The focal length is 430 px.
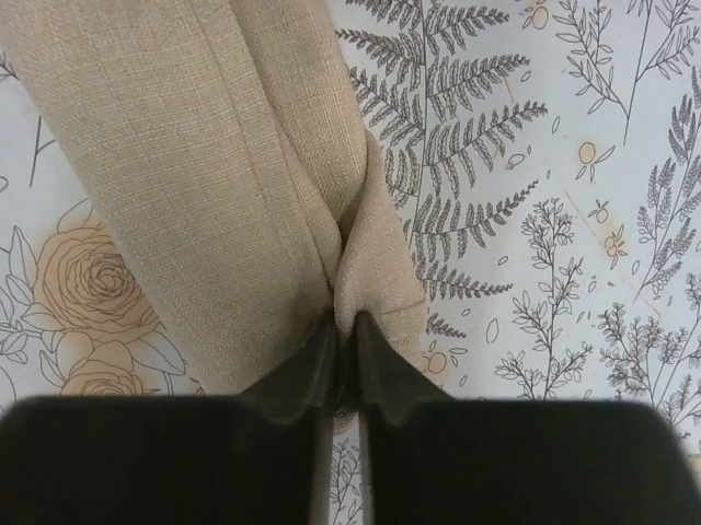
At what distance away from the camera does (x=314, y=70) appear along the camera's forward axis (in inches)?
5.27

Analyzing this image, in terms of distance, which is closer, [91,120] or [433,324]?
[91,120]

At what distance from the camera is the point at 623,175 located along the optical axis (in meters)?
0.181

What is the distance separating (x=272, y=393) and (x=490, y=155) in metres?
0.129

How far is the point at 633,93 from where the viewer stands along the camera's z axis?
17.6 cm

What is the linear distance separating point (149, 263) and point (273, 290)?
0.126ft

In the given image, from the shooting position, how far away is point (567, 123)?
6.75 inches

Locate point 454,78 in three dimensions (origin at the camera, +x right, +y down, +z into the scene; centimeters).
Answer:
(3.8, -7.0, 15.8)

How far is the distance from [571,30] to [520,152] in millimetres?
51

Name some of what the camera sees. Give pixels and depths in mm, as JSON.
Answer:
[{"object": "napkin", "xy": [187, 164], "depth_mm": 125}]

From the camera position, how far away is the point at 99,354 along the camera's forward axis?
0.144 metres

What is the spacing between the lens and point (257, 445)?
3.7 centimetres

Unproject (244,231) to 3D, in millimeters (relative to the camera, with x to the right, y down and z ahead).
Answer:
(-33, -11, 133)

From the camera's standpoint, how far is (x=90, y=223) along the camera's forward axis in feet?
0.452

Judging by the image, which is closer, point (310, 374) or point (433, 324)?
point (310, 374)

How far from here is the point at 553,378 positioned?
18.8cm

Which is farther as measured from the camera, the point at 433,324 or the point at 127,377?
the point at 433,324

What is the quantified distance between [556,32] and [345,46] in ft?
0.278
